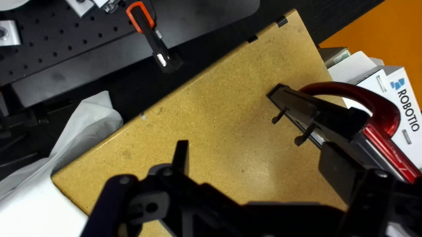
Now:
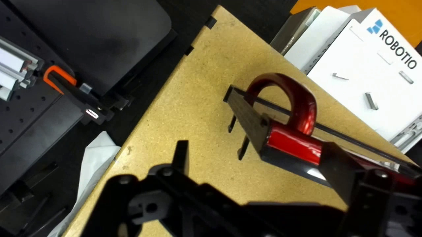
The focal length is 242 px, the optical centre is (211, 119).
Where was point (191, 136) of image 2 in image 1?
[222, 118]
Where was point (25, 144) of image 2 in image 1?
[74, 66]
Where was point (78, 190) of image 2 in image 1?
[58, 140]
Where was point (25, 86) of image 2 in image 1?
[107, 10]
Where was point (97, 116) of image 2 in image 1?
[164, 64]
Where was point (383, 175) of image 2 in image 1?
on the gripper
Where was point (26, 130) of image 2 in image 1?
[82, 53]
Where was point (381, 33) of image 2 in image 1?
[400, 90]
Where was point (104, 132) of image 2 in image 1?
[106, 92]
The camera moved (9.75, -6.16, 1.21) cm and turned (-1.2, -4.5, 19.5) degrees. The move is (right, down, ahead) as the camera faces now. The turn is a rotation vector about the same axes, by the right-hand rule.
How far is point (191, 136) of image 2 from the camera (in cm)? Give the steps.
Match in image 1: (222, 118)
Lens distortion: small
Corrected for the turn = (222, 118) rotated by (1.2, 4.5, -19.5) degrees = (239, 106)
Parallax in x = 239 - 191 = 48 px
Pixels from centre = 239 - 211 = 28 px
Depth = (focal length × move right - pixels from centre × move ahead) / parallax = (242 × 9.75 - 28 × 1.21) / 48 = (2359.5 - 33.88) / 48 = 2325.62 / 48 = 48.5 cm
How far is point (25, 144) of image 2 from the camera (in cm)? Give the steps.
Match in image 1: (74, 66)
Lens distortion: small
Corrected for the turn = (74, 66) rotated by (1.2, 4.5, -19.5) degrees = (87, 107)
Parallax in x = 87 - 25 = 62 px
Pixels from centre = 87 - 211 = -124 px
Depth = (focal length × move right - pixels from centre × move ahead) / parallax = (242 × 9.75 - (-124) × 1.21) / 62 = (2359.5 - (-150.04)) / 62 = 2509.54 / 62 = 40.5 cm
